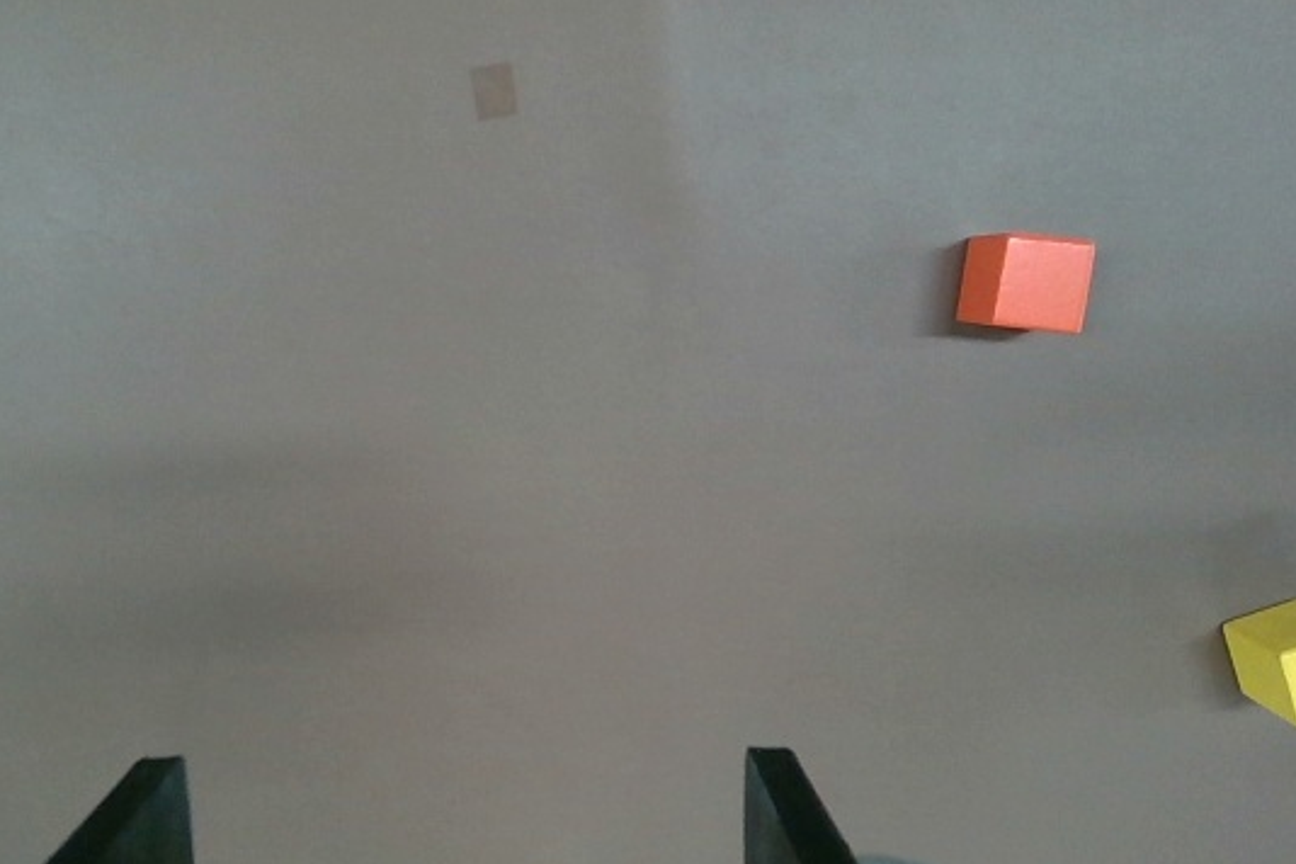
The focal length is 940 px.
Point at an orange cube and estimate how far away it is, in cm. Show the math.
Location: (1022, 280)
Opposite edges: (1020, 329), (1031, 233)
Size in pixels = √((1031 − 1020)² + (329 − 233)²) = 97 px
Real size ≈ 5.1 cm
Distance = focal length × real size / size in pixels = 940 × 5.1 / 97 = 49.4 cm
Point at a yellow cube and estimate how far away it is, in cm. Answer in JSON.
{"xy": [1260, 639], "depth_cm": 54.4}
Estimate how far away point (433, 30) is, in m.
0.530
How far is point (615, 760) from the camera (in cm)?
58.5
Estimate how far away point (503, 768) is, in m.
0.587
